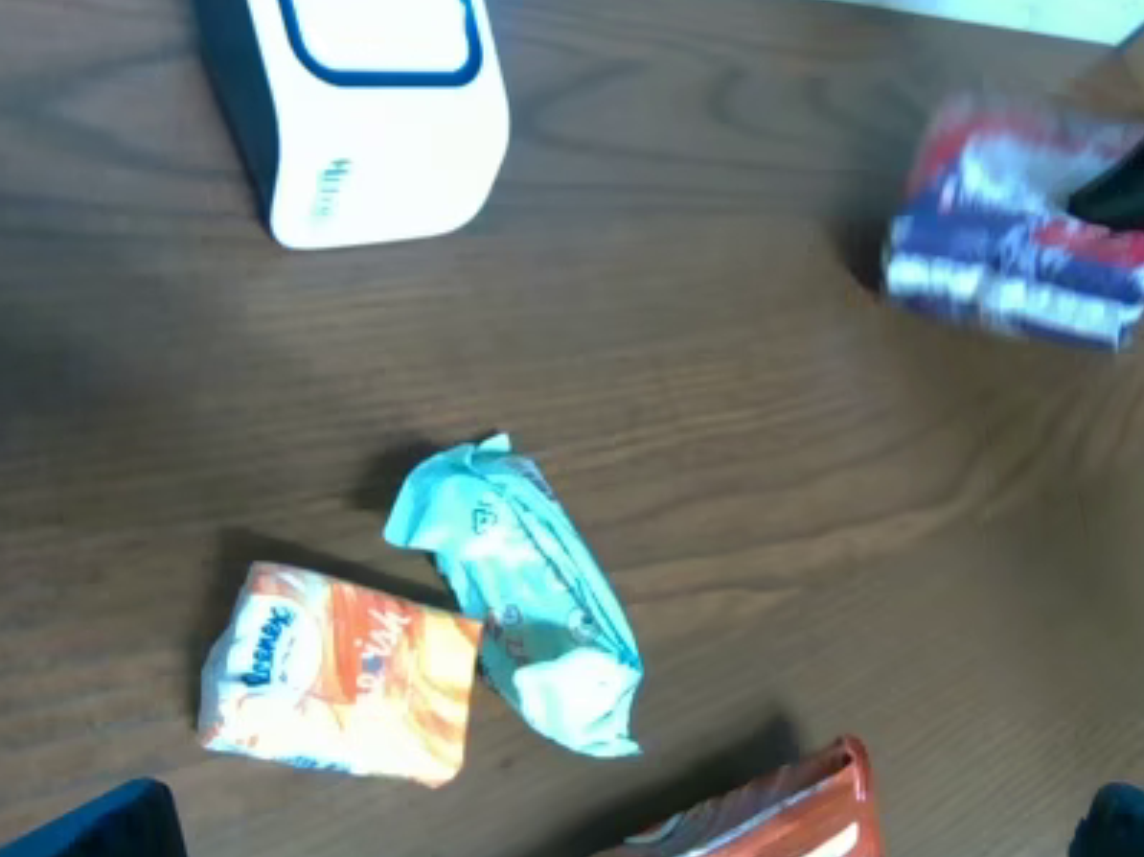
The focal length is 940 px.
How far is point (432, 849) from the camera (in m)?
0.298
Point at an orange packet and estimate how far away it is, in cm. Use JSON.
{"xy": [337, 680], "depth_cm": 26.9}
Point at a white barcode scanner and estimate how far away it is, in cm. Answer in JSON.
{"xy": [349, 67], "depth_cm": 30.8}
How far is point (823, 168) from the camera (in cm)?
54.4
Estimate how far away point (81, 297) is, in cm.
30.3
